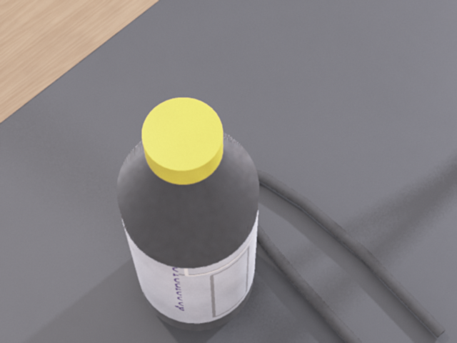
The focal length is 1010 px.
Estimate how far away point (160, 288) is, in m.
0.463
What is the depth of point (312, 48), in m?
0.585
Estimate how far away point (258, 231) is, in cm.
53.1
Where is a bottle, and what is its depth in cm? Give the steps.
Location: (191, 216)
Opposite edges: (121, 214), (257, 214)
Size in pixels = 257 − 121 = 136 px
Actual size ≈ 5.7 cm
Depth = focal length × actual size ÷ size in pixels = 1010 × 5.7 ÷ 136 = 42.3 cm
